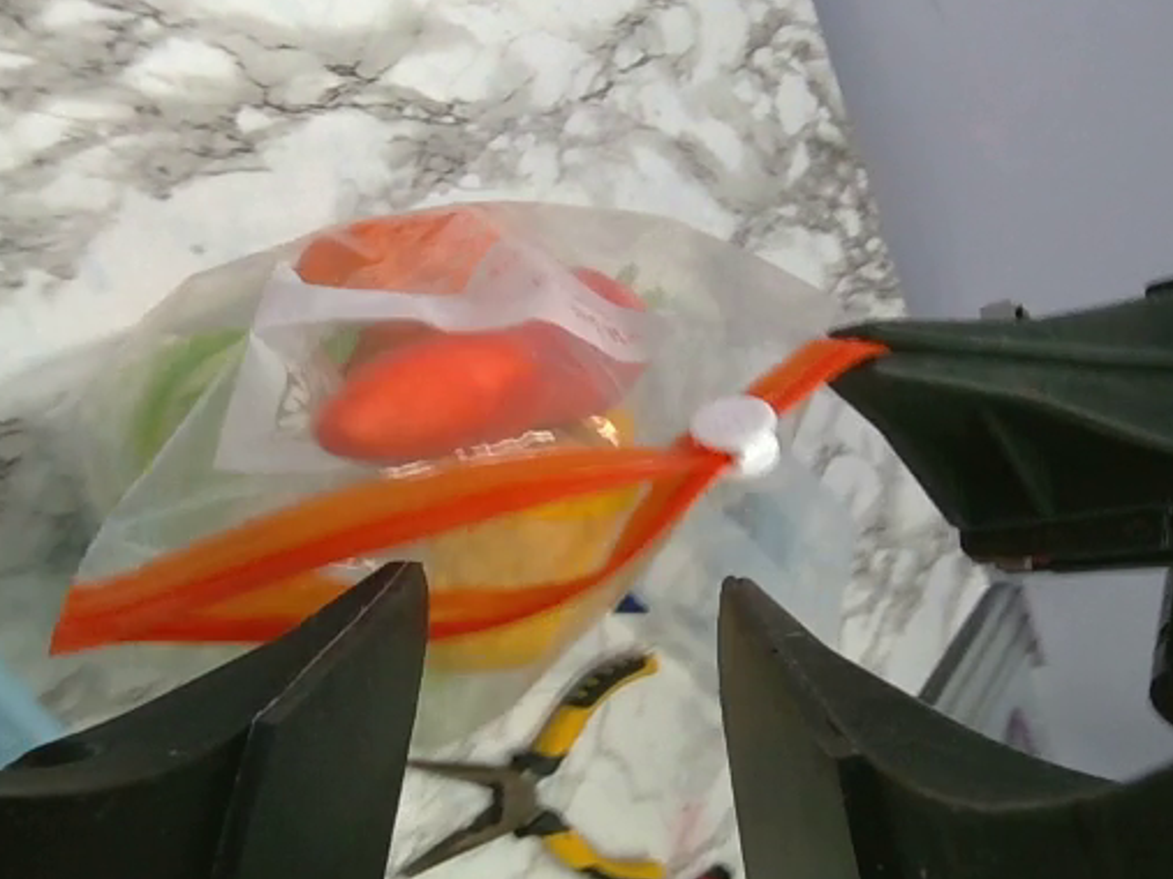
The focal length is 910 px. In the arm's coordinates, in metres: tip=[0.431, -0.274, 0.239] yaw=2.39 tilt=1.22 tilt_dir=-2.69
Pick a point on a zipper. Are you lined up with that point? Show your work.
Zipper: pixel (392, 507)
Going straight down, the gripper lands at: (458, 607)
Error right in the picture ≈ -0.021 m
Error up in the picture ≈ 0.016 m
Picture right, in the arm's axes = (cos(yaw), sin(yaw)) = (cos(2.39), sin(2.39)) = (-0.731, 0.683)
Picture up, in the arm's axes = (-sin(yaw), cos(yaw)) = (-0.683, -0.731)
Move = error right × picture right + error up × picture up = -0.021 × (-0.731, 0.683) + 0.016 × (-0.683, -0.731) = (0.004, -0.026) m
Target = tip + move = (0.431, -0.274) + (0.004, -0.026) = (0.435, -0.300) m
Length of the move = √(0.004² + (-0.026)²) = 0.026 m
Lined up (within 0.02 m)? 0.026 ≥ 0.02, so no
